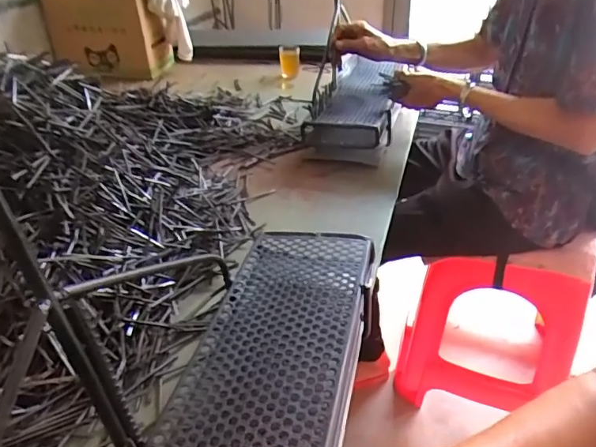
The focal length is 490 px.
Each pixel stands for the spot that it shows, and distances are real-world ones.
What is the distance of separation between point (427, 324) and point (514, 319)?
445 millimetres

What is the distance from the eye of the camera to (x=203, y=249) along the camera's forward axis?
2.258 feet

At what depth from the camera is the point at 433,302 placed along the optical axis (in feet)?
3.446

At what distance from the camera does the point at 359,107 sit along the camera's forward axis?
963mm

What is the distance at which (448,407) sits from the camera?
1.154m

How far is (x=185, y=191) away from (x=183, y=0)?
878 millimetres

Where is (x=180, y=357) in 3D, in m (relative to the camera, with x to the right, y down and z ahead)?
(-0.133, 0.152, 0.560)

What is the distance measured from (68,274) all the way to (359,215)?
18.14 inches

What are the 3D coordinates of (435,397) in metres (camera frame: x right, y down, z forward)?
(0.328, 0.415, 1.151)

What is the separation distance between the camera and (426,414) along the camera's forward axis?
115.4 cm

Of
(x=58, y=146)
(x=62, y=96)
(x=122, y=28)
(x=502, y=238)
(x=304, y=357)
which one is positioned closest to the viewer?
(x=304, y=357)

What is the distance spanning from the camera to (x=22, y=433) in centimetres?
46.0

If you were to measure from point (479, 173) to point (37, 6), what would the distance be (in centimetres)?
131.0

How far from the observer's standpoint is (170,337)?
22.82 inches

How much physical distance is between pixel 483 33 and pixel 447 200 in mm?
436

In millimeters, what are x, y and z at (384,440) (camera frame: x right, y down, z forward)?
(196, 491, 1096)

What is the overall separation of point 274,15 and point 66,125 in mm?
1886

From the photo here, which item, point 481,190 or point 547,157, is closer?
point 547,157

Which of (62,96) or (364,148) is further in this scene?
(364,148)

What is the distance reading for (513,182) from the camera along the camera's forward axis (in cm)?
86.2

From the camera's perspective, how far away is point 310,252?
1.910 ft

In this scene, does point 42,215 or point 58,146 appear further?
point 58,146

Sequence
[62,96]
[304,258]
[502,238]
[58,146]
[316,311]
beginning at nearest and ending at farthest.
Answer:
1. [316,311]
2. [304,258]
3. [58,146]
4. [62,96]
5. [502,238]
